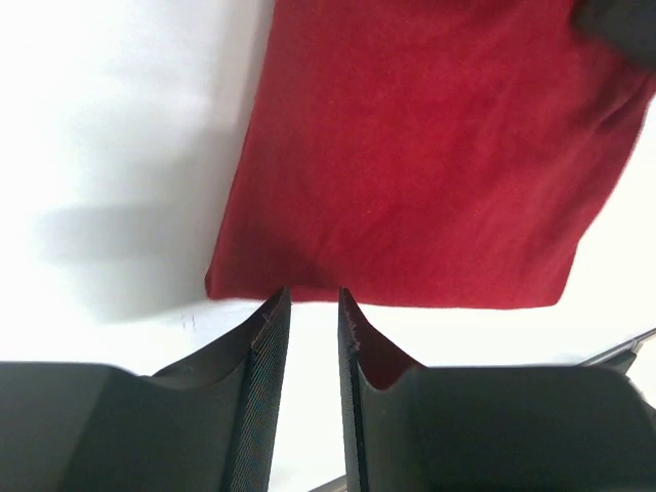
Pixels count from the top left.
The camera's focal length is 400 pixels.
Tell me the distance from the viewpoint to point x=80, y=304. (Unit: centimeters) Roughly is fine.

Somewhere near 12 cm.

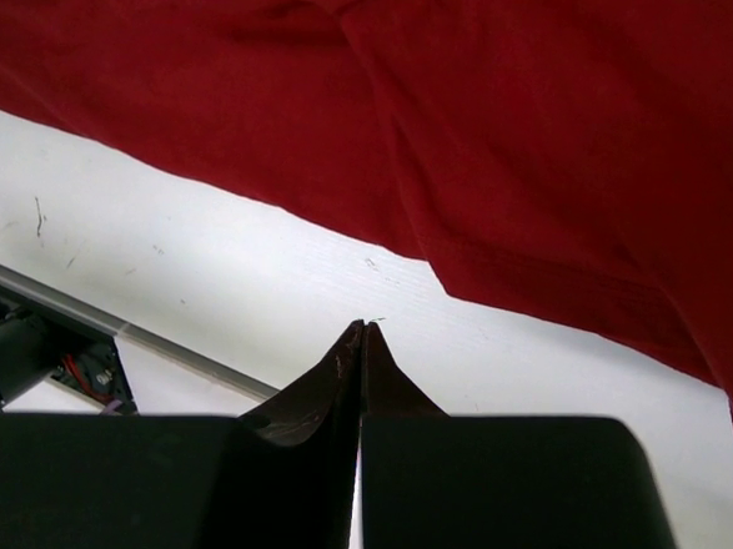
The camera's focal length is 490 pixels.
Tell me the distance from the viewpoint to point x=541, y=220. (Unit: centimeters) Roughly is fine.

Somewhere near 17 cm.

